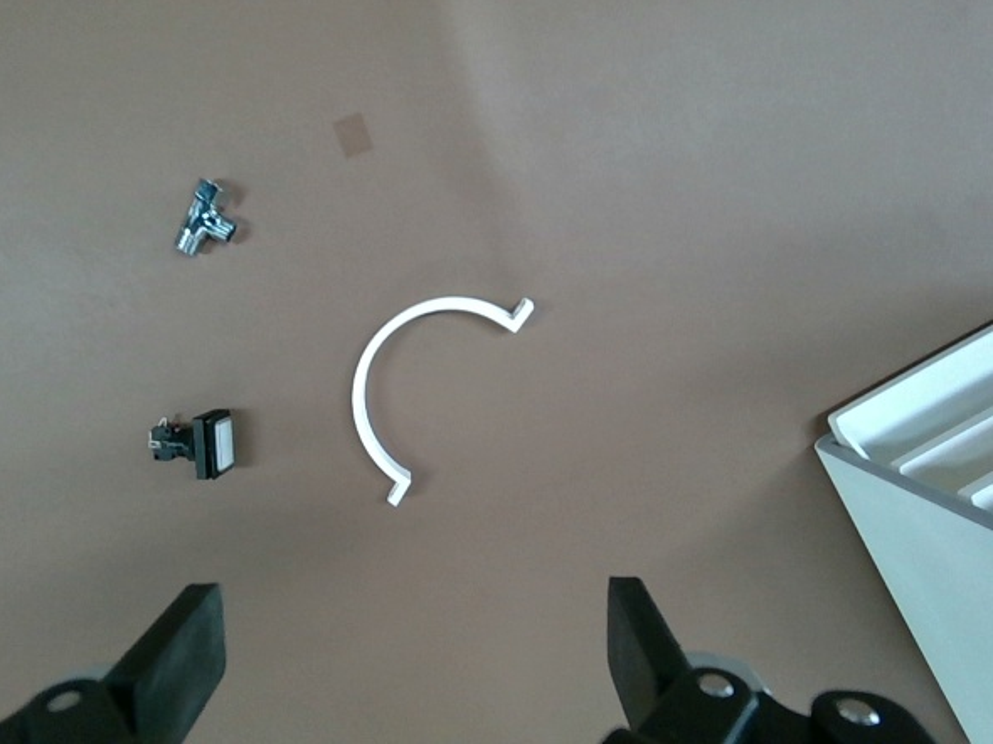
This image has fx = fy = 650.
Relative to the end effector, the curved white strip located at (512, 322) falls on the right.
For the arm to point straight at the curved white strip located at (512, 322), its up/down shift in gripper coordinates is 2.0 in up.
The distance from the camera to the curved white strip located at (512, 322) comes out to 20.7 in.
